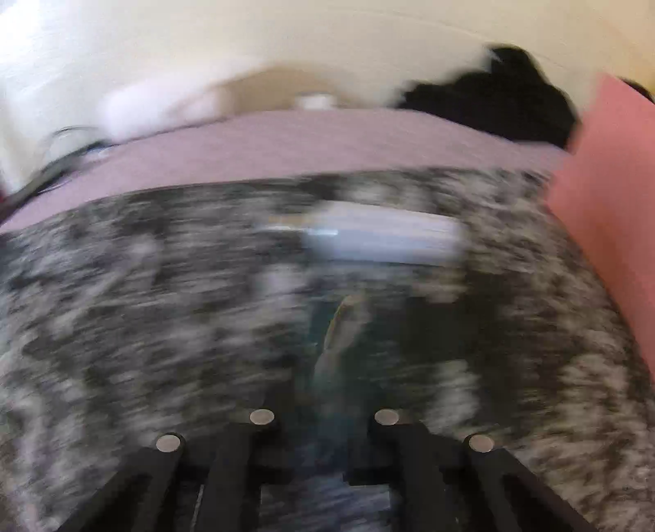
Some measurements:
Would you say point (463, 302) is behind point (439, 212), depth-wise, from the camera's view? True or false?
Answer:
false
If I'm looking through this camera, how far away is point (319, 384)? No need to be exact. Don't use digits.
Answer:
ten centimetres
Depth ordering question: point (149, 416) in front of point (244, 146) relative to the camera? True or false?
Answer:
true
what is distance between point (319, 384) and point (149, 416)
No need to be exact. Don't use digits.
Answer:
eight centimetres
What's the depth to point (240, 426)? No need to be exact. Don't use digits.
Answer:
seven centimetres
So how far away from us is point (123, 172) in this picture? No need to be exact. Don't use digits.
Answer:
twenty-three centimetres
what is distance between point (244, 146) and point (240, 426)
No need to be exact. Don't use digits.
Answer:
twenty-five centimetres
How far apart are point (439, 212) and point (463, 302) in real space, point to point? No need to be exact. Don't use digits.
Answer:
seven centimetres
